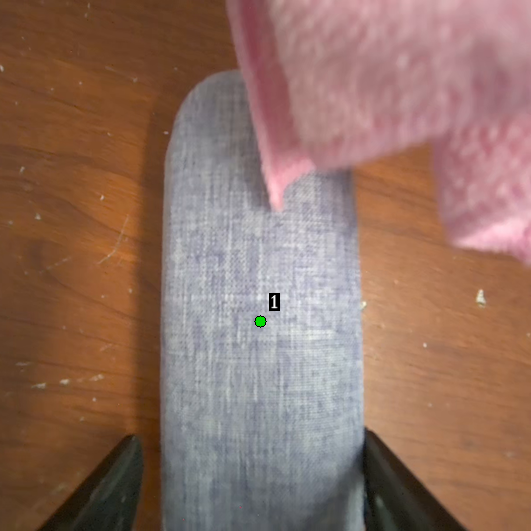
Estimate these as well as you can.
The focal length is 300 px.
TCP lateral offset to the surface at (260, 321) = 0.2cm to the right
